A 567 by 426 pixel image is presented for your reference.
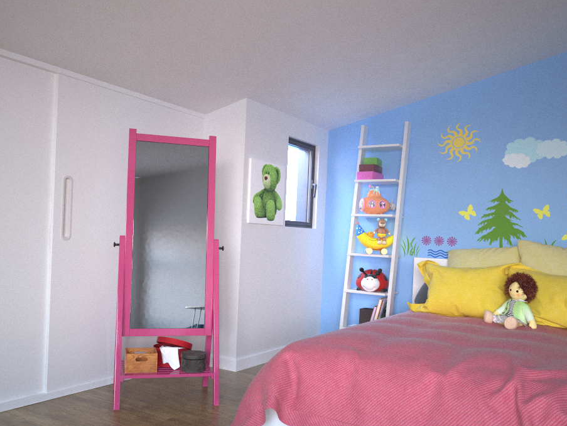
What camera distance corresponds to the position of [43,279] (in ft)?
9.48

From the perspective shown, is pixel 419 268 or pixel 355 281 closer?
pixel 419 268

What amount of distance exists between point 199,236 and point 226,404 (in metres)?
0.94

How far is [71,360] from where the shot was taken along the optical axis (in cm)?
301

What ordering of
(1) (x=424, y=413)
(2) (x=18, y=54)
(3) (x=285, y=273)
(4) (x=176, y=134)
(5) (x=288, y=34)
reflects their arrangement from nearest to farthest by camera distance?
1. (1) (x=424, y=413)
2. (2) (x=18, y=54)
3. (5) (x=288, y=34)
4. (4) (x=176, y=134)
5. (3) (x=285, y=273)

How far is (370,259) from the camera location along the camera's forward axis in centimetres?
453

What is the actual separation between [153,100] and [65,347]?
5.21 ft

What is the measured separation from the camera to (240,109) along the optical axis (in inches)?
150

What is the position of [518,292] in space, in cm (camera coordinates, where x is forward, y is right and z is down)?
(317, 134, 45)

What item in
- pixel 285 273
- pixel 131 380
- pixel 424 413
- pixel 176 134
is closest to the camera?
pixel 424 413

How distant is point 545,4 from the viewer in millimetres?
3151

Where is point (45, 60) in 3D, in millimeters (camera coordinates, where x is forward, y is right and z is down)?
(2851, -1212, -774)

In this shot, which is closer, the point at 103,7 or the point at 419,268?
the point at 103,7

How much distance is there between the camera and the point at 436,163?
4.31 metres

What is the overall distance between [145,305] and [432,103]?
2681 millimetres

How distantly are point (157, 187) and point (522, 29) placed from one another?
92.8 inches

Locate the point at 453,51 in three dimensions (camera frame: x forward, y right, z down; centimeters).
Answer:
(358, 107, -101)

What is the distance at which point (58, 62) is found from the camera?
289 cm

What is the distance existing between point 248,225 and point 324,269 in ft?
3.86

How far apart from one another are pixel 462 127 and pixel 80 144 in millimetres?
2726

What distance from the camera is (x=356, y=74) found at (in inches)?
145

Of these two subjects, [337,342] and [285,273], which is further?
[285,273]

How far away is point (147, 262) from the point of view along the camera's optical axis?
3034 millimetres
